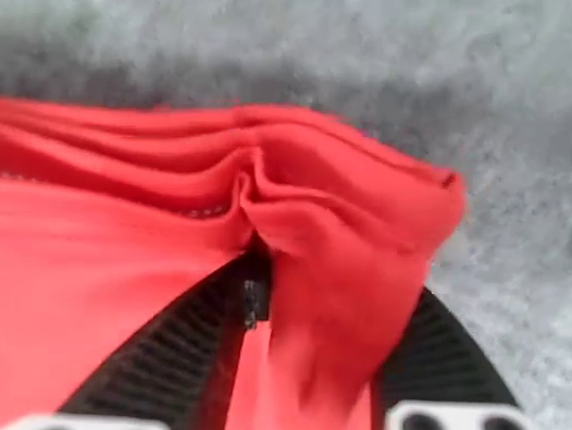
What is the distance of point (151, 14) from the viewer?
0.352 feet

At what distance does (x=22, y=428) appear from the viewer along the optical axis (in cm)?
7.5

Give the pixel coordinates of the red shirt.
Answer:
[103,261]

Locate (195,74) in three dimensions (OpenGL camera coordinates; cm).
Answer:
(-2.0, 3.2, -11.1)

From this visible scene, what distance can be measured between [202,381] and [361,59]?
0.07m

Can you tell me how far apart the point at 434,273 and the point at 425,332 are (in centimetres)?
2.7

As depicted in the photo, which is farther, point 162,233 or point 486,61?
point 162,233

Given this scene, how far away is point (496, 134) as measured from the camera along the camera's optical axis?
105 mm

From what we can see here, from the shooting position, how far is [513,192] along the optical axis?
4.32 inches

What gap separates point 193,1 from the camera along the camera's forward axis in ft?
0.34

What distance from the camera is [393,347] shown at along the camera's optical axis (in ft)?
0.32

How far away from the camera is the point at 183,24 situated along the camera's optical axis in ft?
0.35

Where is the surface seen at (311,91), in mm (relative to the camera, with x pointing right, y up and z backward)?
(6, 27, -108)

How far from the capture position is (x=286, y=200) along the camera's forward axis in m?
0.12

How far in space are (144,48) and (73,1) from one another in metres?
0.02

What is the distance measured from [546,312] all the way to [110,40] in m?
0.12

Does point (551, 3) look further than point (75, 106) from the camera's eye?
No
